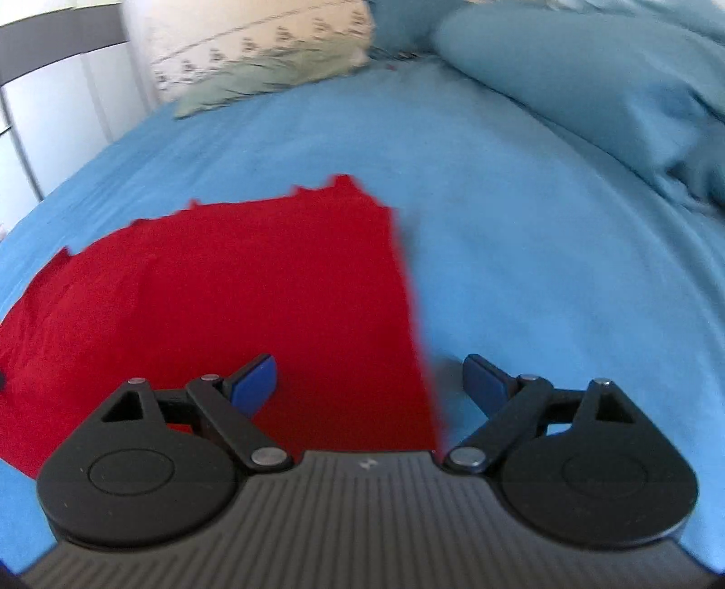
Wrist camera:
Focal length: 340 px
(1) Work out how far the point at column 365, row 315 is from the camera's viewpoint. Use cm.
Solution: Roughly 14.8 centimeters.
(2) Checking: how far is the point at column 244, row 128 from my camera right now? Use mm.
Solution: That's 471 millimeters.
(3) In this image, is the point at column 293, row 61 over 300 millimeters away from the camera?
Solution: yep
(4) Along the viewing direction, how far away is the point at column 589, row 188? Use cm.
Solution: 22.3 centimeters.
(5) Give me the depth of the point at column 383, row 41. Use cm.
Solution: Close to 91.1 centimeters.
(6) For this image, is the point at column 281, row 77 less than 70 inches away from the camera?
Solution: yep
